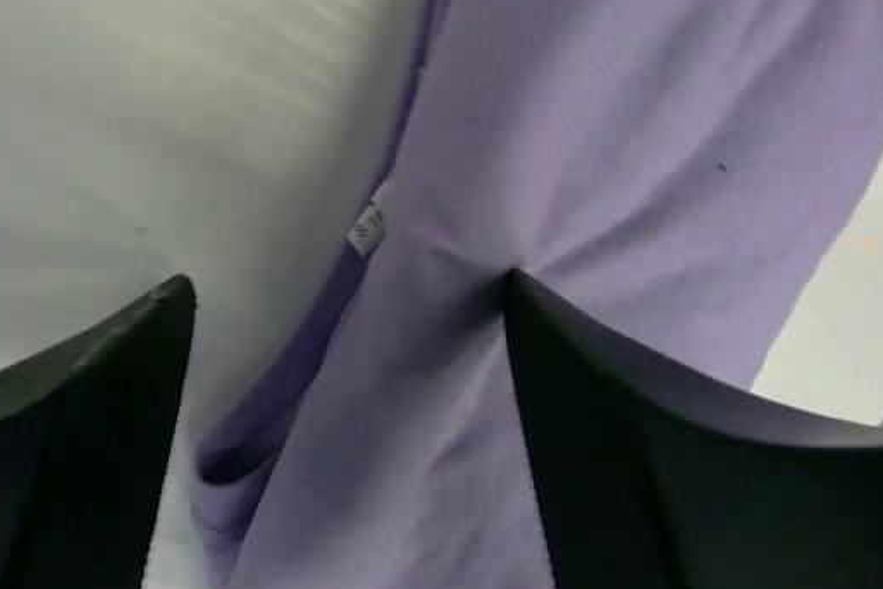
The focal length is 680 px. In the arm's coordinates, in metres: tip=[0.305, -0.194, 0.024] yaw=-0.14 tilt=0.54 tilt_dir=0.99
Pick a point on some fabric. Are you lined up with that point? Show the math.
Fabric: at (648, 117)
Where the gripper would land: (326, 252)
Error right in the image ≈ 0.074 m
Error up in the image ≈ 0.032 m
Image right, in the arm's axes = (cos(yaw), sin(yaw)) = (cos(-0.14), sin(-0.14)) = (0.990, -0.140)
Image up, in the arm's axes = (-sin(yaw), cos(yaw)) = (0.140, 0.990)
Move = error right · image right + error up · image up = 0.074 · (0.990, -0.140) + 0.032 · (0.140, 0.990) = (0.078, 0.021) m
Target = tip + move = (0.305, -0.194) + (0.078, 0.021) = (0.383, -0.173) m
Distance to move = √(0.078² + 0.021²) = 0.081 m
Lined up (within 0.02 m)? 0.081 ≥ 0.02, so no
